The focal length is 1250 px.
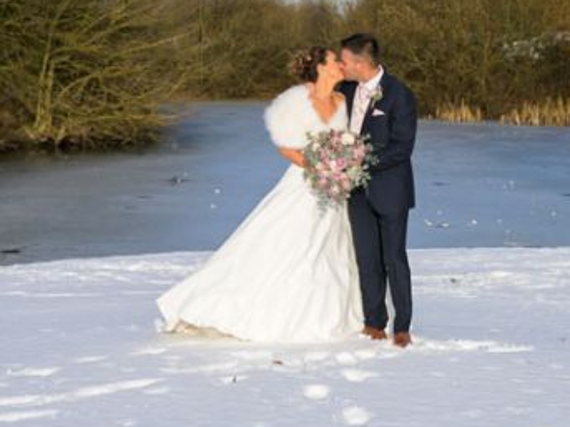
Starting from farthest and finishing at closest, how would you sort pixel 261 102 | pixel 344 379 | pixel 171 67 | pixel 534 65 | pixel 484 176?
pixel 261 102
pixel 534 65
pixel 171 67
pixel 484 176
pixel 344 379

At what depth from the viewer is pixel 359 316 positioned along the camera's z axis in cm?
680

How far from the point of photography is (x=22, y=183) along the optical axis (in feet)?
67.1

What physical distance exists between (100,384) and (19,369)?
0.61 meters

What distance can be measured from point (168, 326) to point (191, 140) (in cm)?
2183

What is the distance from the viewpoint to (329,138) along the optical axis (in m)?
6.47

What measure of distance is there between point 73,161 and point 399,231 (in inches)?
740

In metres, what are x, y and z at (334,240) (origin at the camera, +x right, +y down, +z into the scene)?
(0.27, 0.14, 6.76)

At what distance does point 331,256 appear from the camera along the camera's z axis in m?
6.76

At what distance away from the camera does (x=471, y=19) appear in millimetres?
35993

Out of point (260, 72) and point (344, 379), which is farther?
point (260, 72)

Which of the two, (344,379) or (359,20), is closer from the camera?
(344,379)

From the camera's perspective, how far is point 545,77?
3641cm

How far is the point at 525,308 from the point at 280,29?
45.8 m

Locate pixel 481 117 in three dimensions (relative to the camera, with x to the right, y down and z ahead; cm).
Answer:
(567, -278, 3587)

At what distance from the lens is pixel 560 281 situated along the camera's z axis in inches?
370

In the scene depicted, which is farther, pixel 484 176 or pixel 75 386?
pixel 484 176

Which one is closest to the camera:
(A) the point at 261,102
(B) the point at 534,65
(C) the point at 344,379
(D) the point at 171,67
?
(C) the point at 344,379

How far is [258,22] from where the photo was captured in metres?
52.9

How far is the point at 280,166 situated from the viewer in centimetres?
2216

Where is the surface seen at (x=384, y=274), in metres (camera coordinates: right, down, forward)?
(0.53, 0.32, 6.60)

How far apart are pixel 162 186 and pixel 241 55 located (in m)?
31.7

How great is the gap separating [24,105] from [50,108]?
33.4 inches
